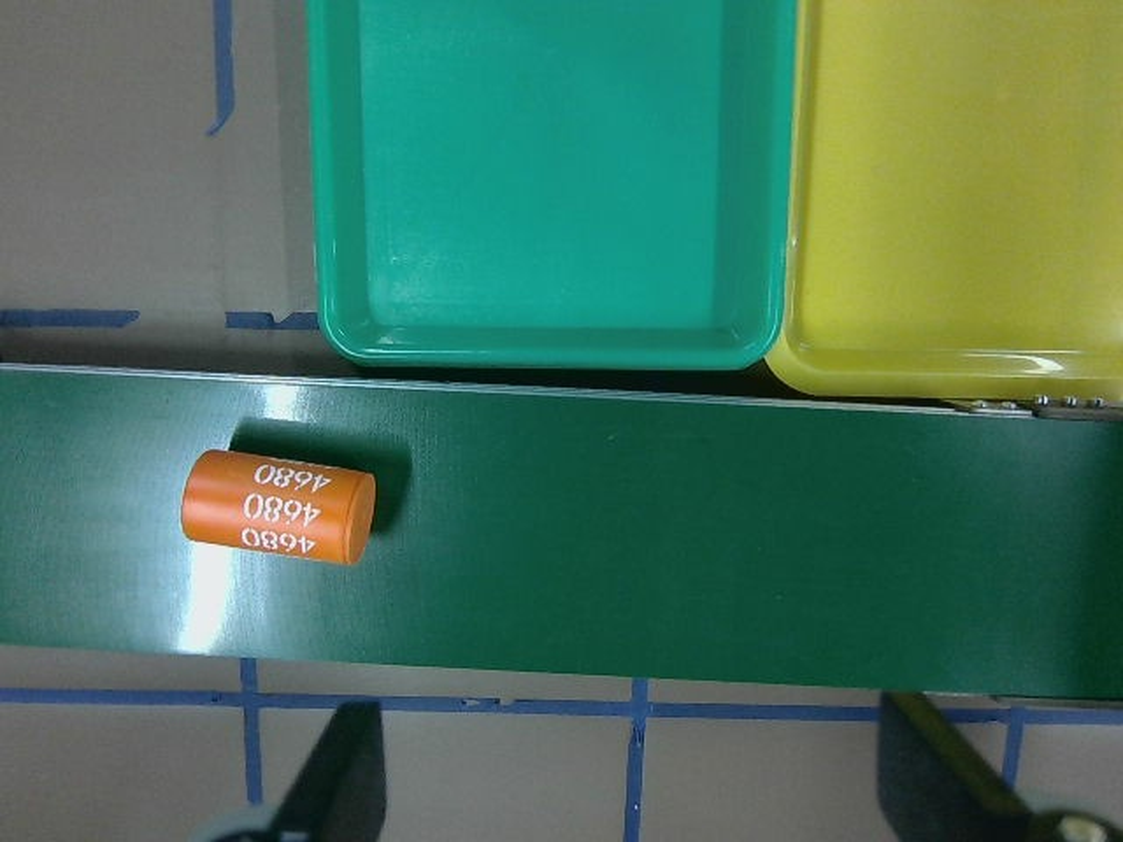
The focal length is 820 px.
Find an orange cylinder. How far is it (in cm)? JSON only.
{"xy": [248, 500], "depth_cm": 39.2}
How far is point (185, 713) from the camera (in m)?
0.515
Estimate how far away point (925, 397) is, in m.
0.448
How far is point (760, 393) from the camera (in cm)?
47.0
